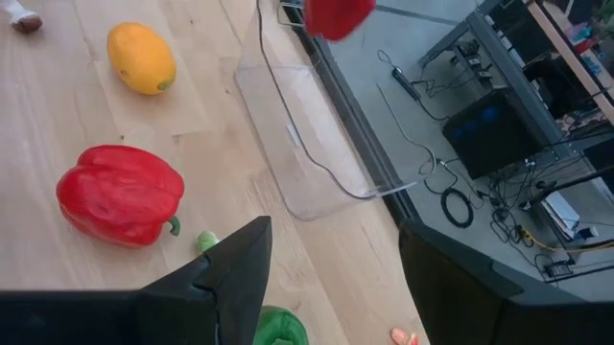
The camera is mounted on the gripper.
Question: The green pepper at [280, 330] is fixed in place; which horizontal direction should the red pepper at [120, 191] be shifted to reach it?
Answer: Right

Question: As seen in the frame, should the green pepper at [280, 330] be carried up or down to reach the red pepper at [120, 191]?
Answer: Up

